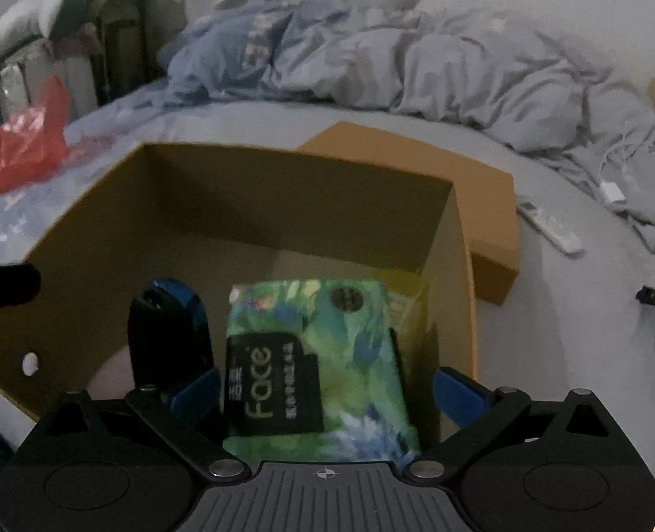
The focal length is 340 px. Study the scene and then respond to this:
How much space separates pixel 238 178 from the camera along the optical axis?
0.940 ft

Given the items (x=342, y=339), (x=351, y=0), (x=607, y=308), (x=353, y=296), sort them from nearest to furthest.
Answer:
(x=342, y=339), (x=353, y=296), (x=607, y=308), (x=351, y=0)

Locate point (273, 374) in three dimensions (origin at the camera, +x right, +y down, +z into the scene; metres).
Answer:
(-0.026, 0.052, 0.160)

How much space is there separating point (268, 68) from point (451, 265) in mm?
765

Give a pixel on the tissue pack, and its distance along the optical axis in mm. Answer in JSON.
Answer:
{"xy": [322, 360], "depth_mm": 166}

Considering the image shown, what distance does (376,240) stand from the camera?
0.305 m

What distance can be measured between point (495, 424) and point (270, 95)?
0.819 metres

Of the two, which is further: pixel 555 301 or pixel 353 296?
pixel 555 301

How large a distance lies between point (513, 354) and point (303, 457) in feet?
0.722

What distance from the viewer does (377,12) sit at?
0.902 m

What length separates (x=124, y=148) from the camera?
54.7cm

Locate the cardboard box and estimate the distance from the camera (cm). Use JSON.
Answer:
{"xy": [286, 196], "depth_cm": 29.2}

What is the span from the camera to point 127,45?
1.030 metres

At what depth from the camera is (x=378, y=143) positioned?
45.7cm

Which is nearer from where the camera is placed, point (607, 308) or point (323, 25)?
point (607, 308)

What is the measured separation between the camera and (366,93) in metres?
0.698

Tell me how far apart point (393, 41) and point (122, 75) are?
3.666 ft

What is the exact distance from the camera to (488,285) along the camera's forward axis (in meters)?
0.300

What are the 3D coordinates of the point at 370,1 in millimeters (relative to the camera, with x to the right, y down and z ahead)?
(150, -933, 931)
